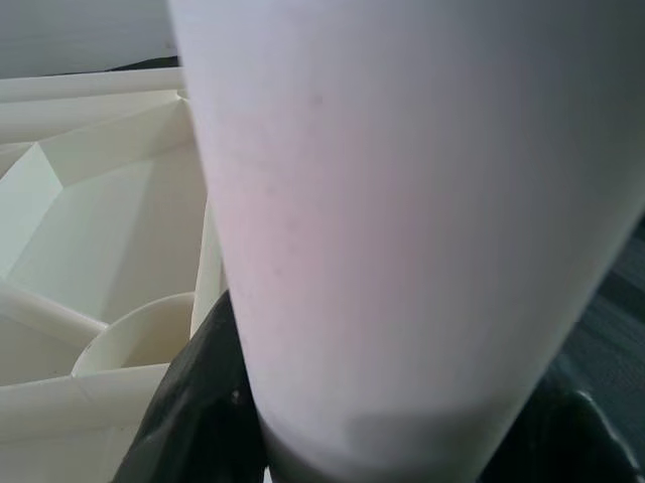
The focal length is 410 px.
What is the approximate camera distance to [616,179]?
45mm

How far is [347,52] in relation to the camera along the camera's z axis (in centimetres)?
3.9

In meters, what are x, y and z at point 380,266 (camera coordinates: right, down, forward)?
(0.007, 0.004, 0.049)

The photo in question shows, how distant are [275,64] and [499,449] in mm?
62

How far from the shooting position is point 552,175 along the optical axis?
4.3cm

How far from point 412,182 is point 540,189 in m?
0.014

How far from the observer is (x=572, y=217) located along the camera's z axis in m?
0.046

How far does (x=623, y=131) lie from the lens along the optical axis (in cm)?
4.1

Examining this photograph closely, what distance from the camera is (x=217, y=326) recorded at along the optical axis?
0.216 ft

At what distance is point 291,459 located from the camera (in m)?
0.062

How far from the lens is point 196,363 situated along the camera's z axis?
0.199 ft

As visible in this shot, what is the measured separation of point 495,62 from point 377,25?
11 mm

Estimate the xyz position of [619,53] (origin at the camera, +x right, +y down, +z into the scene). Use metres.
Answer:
(0.027, -0.017, 0.037)

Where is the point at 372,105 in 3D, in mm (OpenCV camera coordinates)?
(5, -13, 40)

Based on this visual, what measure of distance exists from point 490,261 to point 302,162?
2.5 cm

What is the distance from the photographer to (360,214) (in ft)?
0.151
